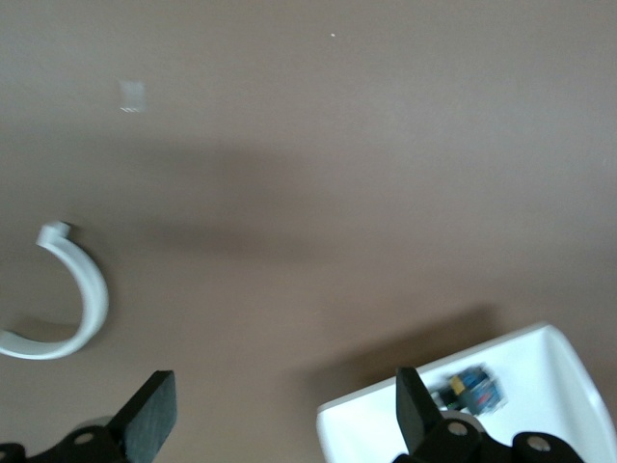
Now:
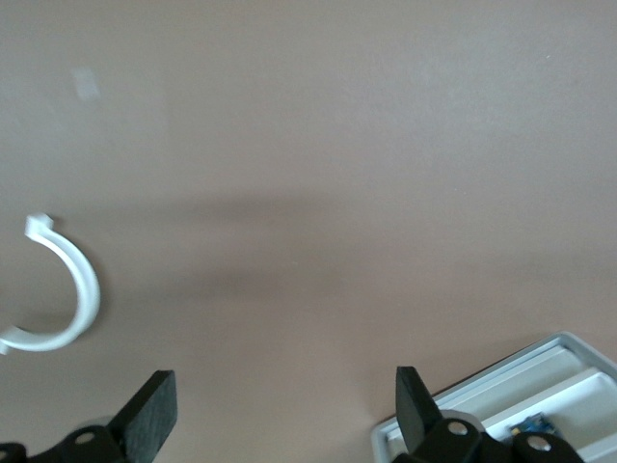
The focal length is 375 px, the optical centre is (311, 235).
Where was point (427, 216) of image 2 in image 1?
[457, 290]
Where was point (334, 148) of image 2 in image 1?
[381, 210]
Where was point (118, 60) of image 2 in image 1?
[173, 77]
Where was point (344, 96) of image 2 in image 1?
[403, 162]
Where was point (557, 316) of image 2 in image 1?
hidden
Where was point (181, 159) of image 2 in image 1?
[222, 192]
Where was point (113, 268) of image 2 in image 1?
[126, 288]
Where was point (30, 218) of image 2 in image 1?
[44, 227]
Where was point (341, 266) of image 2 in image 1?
[363, 323]
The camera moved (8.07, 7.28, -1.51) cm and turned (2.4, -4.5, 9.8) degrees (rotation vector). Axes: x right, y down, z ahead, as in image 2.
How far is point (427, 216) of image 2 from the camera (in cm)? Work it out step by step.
Match in image 1: (457, 290)
Lens distortion: small
Corrected for the turn = (457, 290) rotated by (-2.4, 4.5, -9.8) degrees = (502, 279)
Parallax in x = 502 - 427 = 75 px
Pixels from centre = 502 - 311 = 191 px
Depth = (focal length * move right - pixels from centre * move ahead) / parallax = (375 * 8.07 - 191 * (-1.51)) / 75 = (3026.25 - (-288.41)) / 75 = 3314.66 / 75 = 44.2 cm
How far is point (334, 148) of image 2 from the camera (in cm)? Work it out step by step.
Match in image 1: (381, 210)
Lens distortion: small
Corrected for the turn = (381, 210) rotated by (-2.4, 4.5, -9.8) degrees = (408, 211)
Parallax in x = 408 - 334 = 74 px
Pixels from centre = 408 - 311 = 97 px
Depth = (focal length * move right - pixels from centre * move ahead) / parallax = (375 * 8.07 - 97 * (-1.51)) / 74 = (3026.25 - (-146.47)) / 74 = 3172.72 / 74 = 42.9 cm
